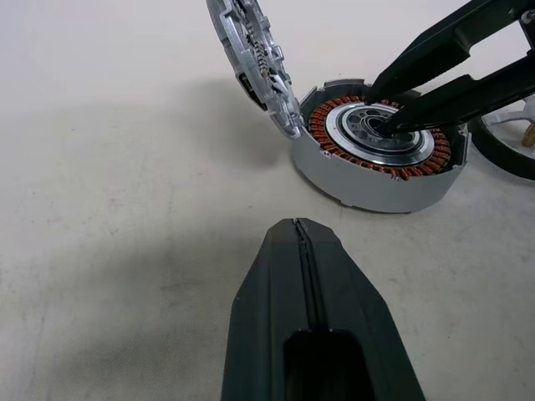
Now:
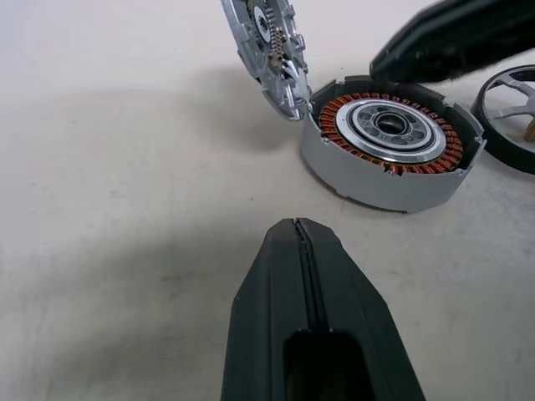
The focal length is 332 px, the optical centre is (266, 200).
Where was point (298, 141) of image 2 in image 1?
[288, 153]
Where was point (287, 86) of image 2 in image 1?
[284, 104]
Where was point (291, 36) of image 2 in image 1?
[271, 48]
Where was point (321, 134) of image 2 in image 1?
[319, 146]
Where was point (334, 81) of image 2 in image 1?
[316, 88]
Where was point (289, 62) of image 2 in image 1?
[276, 76]
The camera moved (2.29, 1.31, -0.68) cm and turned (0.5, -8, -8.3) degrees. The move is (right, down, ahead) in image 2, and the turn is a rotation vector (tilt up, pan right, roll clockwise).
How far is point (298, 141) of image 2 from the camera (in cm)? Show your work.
Same point in image 1: (288, 153)
Lens distortion: small
Corrected for the turn = (288, 153) rotated by (-0.5, 8, 8.3) degrees = (342, 162)
Disparity in x = 342 - 298 = 44 px
Pixels from centre = 342 - 266 = 76 px
Depth = (focal length * move right - pixels from centre * move ahead) / disparity = (332 * 2.29 - 76 * (-0.68)) / 44 = (760.28 - (-51.68)) / 44 = 811.96 / 44 = 18.5 cm
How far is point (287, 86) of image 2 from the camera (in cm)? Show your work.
Same point in image 1: (284, 104)
Lens distortion: small
Corrected for the turn = (284, 104) rotated by (-0.5, 8, 8.3) degrees = (345, 112)
Disparity in x = 345 - 287 = 58 px
Pixels from centre = 345 - 266 = 79 px
Depth = (focal length * move right - pixels from centre * move ahead) / disparity = (332 * 2.29 - 79 * (-0.68)) / 58 = (760.28 - (-53.72)) / 58 = 814 / 58 = 14.0 cm
